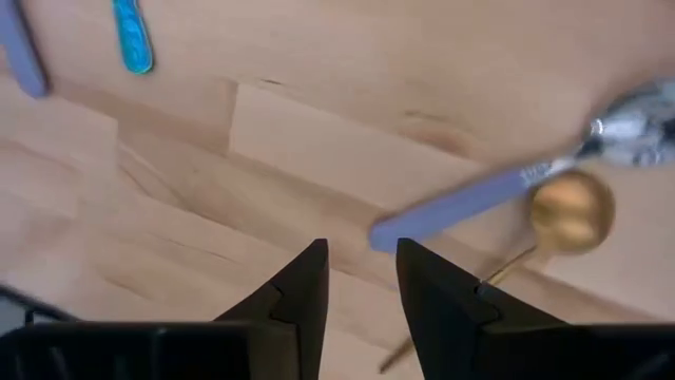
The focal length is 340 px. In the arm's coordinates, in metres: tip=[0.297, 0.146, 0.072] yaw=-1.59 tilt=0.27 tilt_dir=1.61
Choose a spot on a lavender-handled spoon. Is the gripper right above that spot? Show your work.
Lavender-handled spoon: pixel (480, 194)
Going straight down, the gripper lands at: (396, 171)
Offset right in the picture ≈ 0.042 m
Offset up in the picture ≈ -0.008 m
Picture right, in the arm's axes = (cos(yaw), sin(yaw)) = (cos(-1.59), sin(-1.59)) = (-0.019, -1.000)
Picture up, in the arm's axes = (-sin(yaw), cos(yaw)) = (1.000, -0.019)
Move = offset right × picture right + offset up × picture up = 0.042 × (-0.019, -1.000) + (-0.008) × (1.000, -0.019) = (-0.009, -0.042) m
Goal = tip + move = (0.297, 0.146) + (-0.009, -0.042) = (0.288, 0.104) m
Distance to move = √((-0.009)² + (-0.042)²) = 0.043 m
Lined up (within 0.02 m)? 0.043 ≥ 0.02, so no
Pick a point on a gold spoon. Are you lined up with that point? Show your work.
Gold spoon: pixel (571, 209)
Going straight down, the gripper lands at: (396, 171)
Offset right in the picture ≈ 0.083 m
Offset up in the picture ≈ -0.010 m
Picture right, in the arm's axes = (cos(yaw), sin(yaw)) = (cos(-1.59), sin(-1.59)) = (-0.019, -1.000)
Picture up, in the arm's axes = (-sin(yaw), cos(yaw)) = (1.000, -0.019)
Move = offset right × picture right + offset up × picture up = 0.083 × (-0.019, -1.000) + (-0.010) × (1.000, -0.019) = (-0.012, -0.083) m
Goal = tip + move = (0.297, 0.146) + (-0.012, -0.083) = (0.285, 0.063) m
Distance to move = √((-0.012)² + (-0.083)²) = 0.084 m
Lined up (within 0.02 m)? 0.084 ≥ 0.02, so no
